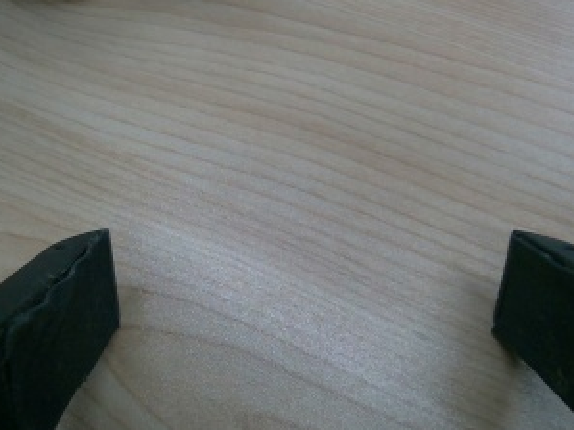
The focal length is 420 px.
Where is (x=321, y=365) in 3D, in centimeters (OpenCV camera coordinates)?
(0.7, 3.3, 9.1)

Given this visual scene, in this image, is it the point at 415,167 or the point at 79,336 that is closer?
the point at 79,336

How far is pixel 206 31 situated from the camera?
142mm

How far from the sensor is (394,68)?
13.5 centimetres

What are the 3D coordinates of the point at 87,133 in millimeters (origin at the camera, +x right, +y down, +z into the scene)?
(-58, -24, 119)

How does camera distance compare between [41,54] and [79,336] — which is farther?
[41,54]

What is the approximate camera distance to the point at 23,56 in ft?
0.440

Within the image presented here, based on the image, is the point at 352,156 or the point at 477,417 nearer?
the point at 477,417

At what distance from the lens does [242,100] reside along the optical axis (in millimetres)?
127

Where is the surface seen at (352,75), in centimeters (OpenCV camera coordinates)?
(2.1, -4.4, 13.3)

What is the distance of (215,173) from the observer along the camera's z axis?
0.374 ft

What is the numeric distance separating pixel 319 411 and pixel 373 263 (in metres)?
0.036

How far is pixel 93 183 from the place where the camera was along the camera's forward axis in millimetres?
111

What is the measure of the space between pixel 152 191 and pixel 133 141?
0.061ft

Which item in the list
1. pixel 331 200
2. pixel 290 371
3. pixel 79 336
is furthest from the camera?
pixel 331 200

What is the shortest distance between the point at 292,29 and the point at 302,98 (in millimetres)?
32

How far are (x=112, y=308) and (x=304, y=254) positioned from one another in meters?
0.046

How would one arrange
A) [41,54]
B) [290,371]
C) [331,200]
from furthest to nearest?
[41,54] → [331,200] → [290,371]

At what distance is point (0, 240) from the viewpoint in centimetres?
10.2

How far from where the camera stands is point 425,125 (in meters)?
0.124

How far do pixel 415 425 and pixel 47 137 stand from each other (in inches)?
4.77

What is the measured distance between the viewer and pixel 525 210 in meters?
0.112

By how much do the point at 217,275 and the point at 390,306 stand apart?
0.136 ft
